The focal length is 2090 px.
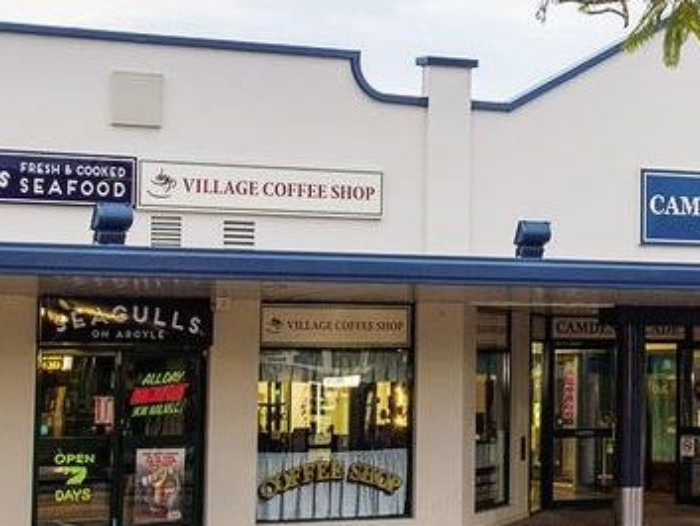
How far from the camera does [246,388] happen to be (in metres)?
25.2

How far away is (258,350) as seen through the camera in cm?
2526

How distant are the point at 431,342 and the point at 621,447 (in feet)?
8.96

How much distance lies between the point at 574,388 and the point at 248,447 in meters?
6.12

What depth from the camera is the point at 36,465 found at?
957 inches

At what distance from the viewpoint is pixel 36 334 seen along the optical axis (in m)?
24.2

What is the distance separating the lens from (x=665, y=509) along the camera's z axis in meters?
30.4

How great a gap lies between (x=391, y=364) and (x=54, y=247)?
19.0 ft

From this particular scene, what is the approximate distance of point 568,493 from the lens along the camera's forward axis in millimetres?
29835

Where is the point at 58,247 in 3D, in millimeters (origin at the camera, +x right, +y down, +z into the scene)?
(-2913, -172, 21569)

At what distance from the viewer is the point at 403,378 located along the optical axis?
26.0m

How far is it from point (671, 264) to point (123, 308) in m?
6.33

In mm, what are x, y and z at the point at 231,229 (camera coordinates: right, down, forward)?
(-1390, -404, 25019)

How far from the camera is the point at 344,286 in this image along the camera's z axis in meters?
25.1

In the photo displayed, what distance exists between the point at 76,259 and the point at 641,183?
28.1 ft

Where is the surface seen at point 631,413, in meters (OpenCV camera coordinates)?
(3.51, 1.89, 26.05)

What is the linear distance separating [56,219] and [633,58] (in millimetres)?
7790

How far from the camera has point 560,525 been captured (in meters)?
27.7
